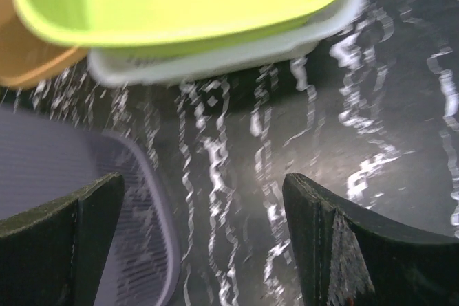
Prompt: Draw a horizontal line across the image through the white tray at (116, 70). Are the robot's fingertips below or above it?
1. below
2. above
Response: 1. below

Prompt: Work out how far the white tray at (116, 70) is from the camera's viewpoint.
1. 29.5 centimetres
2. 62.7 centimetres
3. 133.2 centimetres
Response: 1. 29.5 centimetres

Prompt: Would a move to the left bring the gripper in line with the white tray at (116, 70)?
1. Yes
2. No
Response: 1. Yes

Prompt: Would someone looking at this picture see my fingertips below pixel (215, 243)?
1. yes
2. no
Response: 2. no

